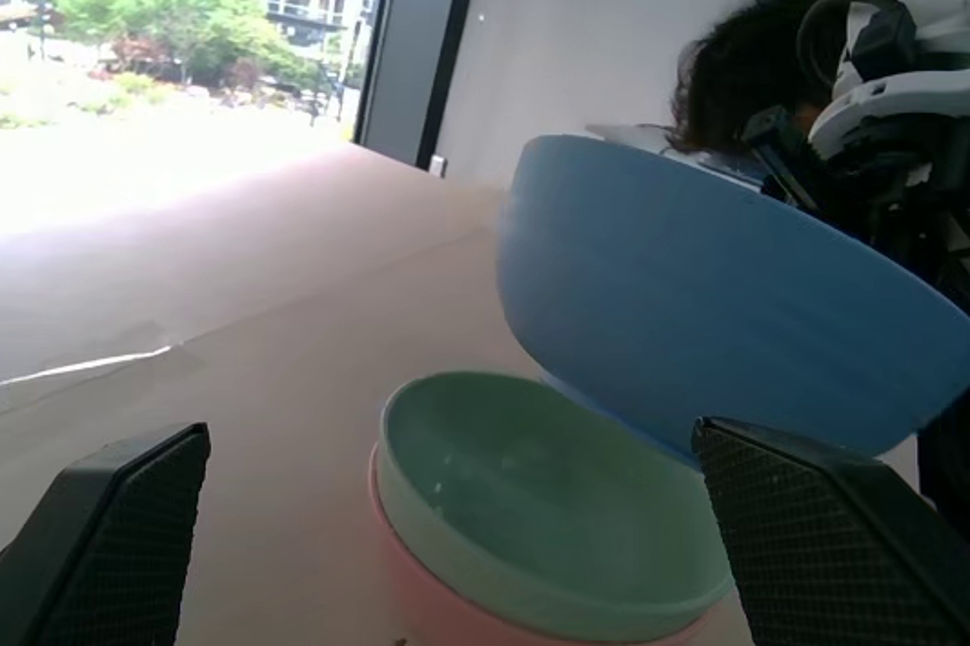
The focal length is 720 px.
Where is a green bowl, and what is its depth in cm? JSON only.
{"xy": [543, 508], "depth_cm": 30.6}
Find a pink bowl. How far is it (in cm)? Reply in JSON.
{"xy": [490, 630], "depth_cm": 21.7}
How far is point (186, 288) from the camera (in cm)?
46.4
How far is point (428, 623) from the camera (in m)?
0.235
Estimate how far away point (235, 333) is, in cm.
42.7
